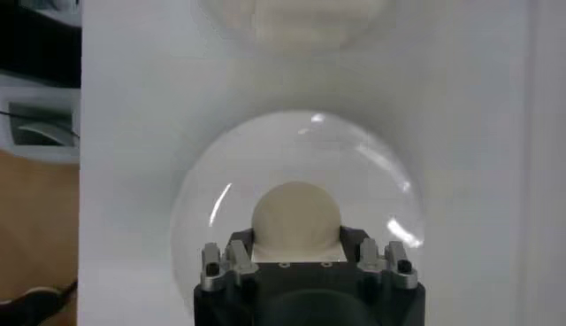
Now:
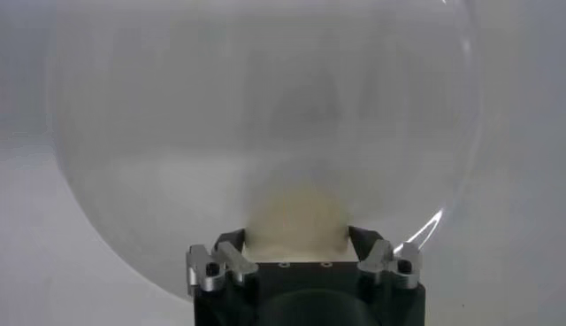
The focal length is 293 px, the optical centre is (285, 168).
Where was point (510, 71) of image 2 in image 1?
[447, 217]
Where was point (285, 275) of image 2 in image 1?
on the gripper
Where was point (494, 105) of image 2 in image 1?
[437, 238]
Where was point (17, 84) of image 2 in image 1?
[149, 215]
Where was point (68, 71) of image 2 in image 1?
[181, 213]
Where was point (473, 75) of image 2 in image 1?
[421, 221]
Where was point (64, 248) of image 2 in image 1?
[159, 315]
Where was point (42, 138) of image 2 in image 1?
[158, 247]
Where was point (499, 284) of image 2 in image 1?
out of view
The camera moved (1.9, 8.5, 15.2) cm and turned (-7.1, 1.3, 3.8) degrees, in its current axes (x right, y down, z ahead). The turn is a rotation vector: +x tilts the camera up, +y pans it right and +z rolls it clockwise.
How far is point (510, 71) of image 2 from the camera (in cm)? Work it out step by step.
Same point in image 1: (447, 217)
Lens distortion: small
With the camera's turn undone = (447, 217) rotated by (7.1, -1.3, -3.8) degrees = (438, 170)
Disparity in y = 170 - 71 = 99 px
Pixels from centre = 170 - 168 = 2 px
Depth = (focal length * move down - pixels from centre * move ahead) / disparity = (293 * 8.5 - 2 * 15.2) / 99 = (2490.5 - 30.4) / 99 = 2460.1 / 99 = 24.8 cm
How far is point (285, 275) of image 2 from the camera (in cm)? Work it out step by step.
Same point in image 1: it moves with the camera, so can't triangulate
Depth by eye ~ 15.2 cm
